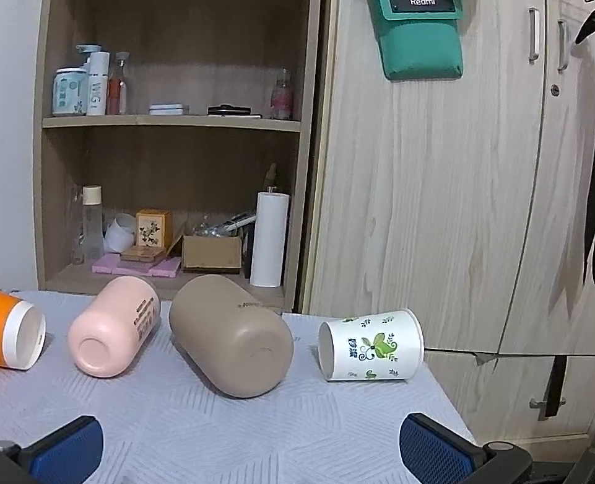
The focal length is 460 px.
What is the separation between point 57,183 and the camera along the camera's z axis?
822 mm

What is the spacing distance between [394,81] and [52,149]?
2.071 ft

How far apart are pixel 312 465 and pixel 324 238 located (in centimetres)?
49.3

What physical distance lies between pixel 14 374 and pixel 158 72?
2.721 feet

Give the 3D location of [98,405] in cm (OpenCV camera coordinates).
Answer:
(-15.3, 12.3, 31.4)

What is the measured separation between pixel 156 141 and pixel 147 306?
0.702 metres

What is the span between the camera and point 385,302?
78.1 cm

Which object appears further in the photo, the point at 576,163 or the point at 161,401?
the point at 576,163

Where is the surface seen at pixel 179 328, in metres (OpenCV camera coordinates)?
(-0.103, 0.074, 0.388)

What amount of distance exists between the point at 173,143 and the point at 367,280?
55.3 centimetres

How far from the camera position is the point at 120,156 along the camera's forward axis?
1011mm

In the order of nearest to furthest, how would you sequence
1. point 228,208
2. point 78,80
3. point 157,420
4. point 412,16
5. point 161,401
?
1. point 157,420
2. point 161,401
3. point 412,16
4. point 78,80
5. point 228,208

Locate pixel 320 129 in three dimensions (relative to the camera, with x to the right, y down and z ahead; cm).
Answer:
(3.8, -18.0, 72.1)

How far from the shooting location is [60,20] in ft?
2.394

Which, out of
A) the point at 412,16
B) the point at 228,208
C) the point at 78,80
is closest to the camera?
the point at 412,16

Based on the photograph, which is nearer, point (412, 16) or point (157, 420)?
point (157, 420)

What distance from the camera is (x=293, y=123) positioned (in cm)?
77.1

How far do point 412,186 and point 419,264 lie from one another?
0.133 meters

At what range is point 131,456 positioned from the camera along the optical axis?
0.264 m

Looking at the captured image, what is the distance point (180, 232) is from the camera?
1.031m

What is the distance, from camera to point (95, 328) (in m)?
0.339

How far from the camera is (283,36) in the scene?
0.985m
